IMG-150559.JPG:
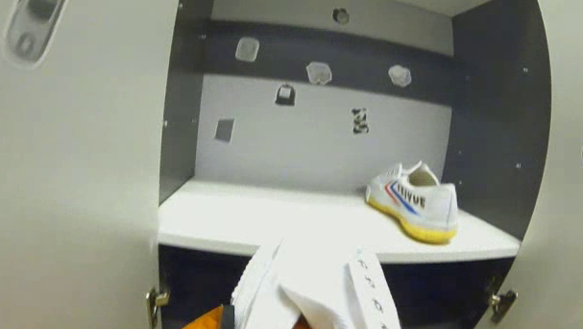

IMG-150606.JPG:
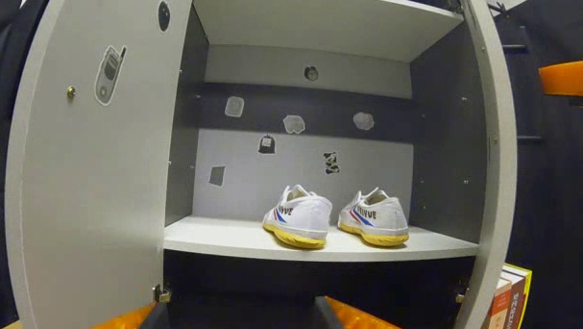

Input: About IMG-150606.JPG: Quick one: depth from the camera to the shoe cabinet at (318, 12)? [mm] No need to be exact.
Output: Approximately 511mm.
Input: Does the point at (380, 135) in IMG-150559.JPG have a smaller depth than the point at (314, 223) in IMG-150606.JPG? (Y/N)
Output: N.
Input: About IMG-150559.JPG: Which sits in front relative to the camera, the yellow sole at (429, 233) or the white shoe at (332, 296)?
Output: The white shoe.
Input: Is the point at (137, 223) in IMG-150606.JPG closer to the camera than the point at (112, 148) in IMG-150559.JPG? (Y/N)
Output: N.
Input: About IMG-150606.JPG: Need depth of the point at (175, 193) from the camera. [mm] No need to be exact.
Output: Approximately 501mm.
